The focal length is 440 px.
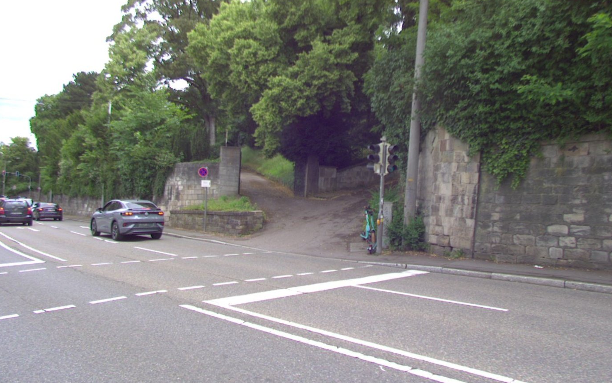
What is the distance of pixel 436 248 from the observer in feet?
40.1

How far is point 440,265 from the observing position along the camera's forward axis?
408 inches

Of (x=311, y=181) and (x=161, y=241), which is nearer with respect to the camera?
(x=161, y=241)

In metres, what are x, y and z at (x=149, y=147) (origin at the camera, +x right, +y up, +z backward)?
(-9.47, 2.59, -26.88)

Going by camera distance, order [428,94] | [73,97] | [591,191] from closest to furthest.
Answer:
[591,191] < [428,94] < [73,97]

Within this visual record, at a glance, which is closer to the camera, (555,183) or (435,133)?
(555,183)

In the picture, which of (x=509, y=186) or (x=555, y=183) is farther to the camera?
(x=509, y=186)

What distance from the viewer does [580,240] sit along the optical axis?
9.68 metres

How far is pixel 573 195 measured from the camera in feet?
32.4

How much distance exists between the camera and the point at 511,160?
10663 mm

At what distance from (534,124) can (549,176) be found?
1.25 metres

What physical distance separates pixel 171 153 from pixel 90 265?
15212mm

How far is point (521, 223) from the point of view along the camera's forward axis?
1057cm

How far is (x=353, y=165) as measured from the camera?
88.9 ft

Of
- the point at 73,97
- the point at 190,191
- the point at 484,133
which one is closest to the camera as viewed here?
the point at 484,133

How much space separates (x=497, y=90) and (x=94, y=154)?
32465 mm

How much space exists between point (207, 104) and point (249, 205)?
2948 centimetres

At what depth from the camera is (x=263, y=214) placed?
1928 centimetres

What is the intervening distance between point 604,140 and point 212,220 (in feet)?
50.7

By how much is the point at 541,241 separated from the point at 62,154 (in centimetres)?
4929

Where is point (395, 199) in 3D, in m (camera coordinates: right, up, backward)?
(3.41, -0.28, -16.80)

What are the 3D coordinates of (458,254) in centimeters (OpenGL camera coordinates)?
(400, -162, -1155)

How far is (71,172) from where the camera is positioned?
42811 millimetres
